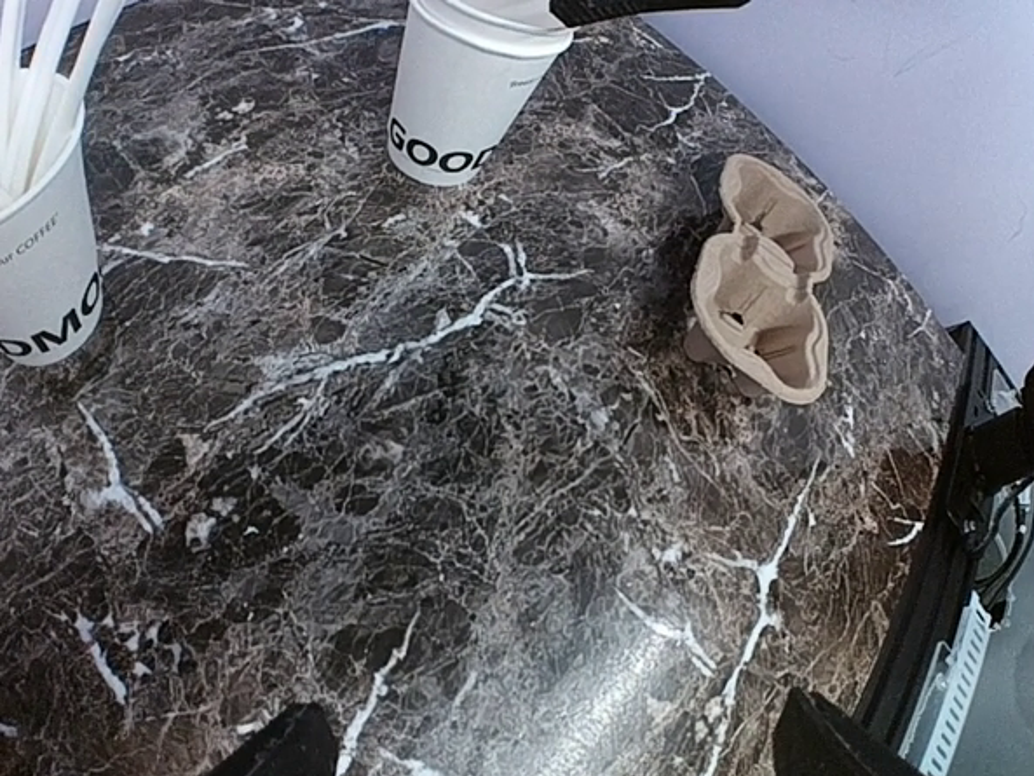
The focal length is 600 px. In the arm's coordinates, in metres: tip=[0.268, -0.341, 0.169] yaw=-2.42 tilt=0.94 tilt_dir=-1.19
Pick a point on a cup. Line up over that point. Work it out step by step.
Cup: pixel (475, 65)
Spot straight below the gripper: (400, 706)
Error right in the image ~ -0.013 m (as if seen from straight overhead; perspective puts the point's pixel right of the landing spot)
Error up in the image ~ 0.263 m
Image right, in the arm's axes = (cos(yaw), sin(yaw)) = (cos(-2.42), sin(-2.42)) = (-0.751, -0.661)
Image up, in the arm's axes = (-sin(yaw), cos(yaw)) = (0.661, -0.751)
Move = error right * image right + error up * image up = -0.013 * (-0.751, -0.661) + 0.263 * (0.661, -0.751) = (0.184, -0.189) m
Target = tip + move = (0.268, -0.341) + (0.184, -0.189) = (0.452, -0.530) m
Length of the move = sqrt(0.184**2 + (-0.189)**2) = 0.264 m
Already lined up (within 0.02 m)? 0.264 >= 0.02, so no
